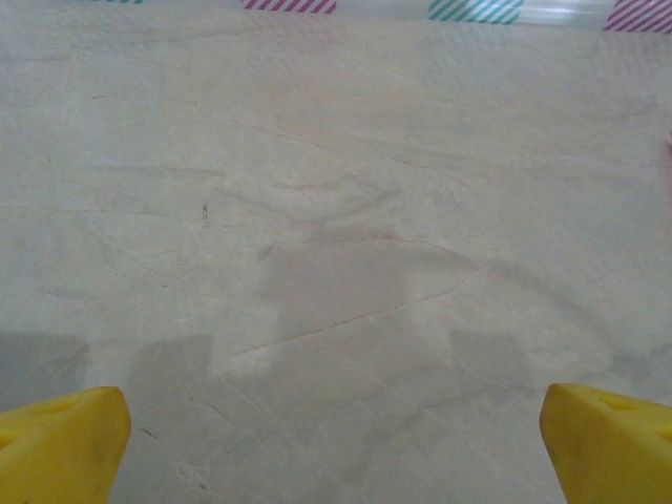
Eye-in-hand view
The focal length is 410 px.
<question>Under 10 centimeters from the camera, the spot at <551, 213>? Yes or no?</question>
<answer>no</answer>
<question>Under 50 centimeters from the camera, the spot at <549, 108>? Yes or no?</question>
<answer>yes</answer>
<question>Under 10 centimeters from the camera, the spot at <101, 356>? Yes or no?</question>
<answer>no</answer>
<question>Under 50 centimeters from the camera, the spot at <604, 183>? Yes or no?</question>
<answer>yes</answer>
<question>Under 50 centimeters from the camera, the spot at <571, 226>? Yes or no?</question>
<answer>yes</answer>
<question>Under 8.7 centimeters from the camera, the spot at <452, 381>? Yes or no?</question>
<answer>no</answer>
<question>From where this photo was taken, how far away is the spot at <129, 114>? (in centimeters) Number only.</question>
<answer>26.0</answer>
